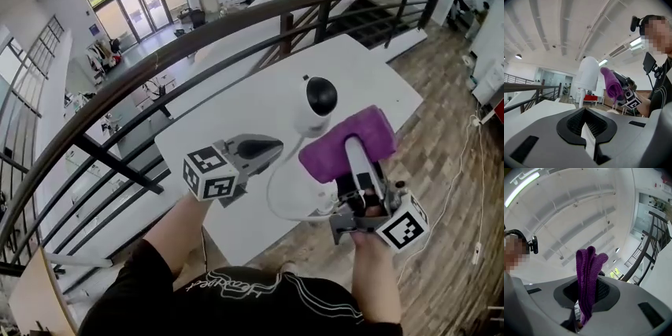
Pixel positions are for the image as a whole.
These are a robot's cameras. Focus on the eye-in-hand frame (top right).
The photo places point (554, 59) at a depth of 3.7 m.
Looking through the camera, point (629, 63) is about 2.7 m away.
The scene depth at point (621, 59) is 2.2 m.
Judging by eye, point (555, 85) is 5.0 m from the camera.
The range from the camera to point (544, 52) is 3.3 m.
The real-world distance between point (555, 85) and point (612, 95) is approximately 6.1 m.
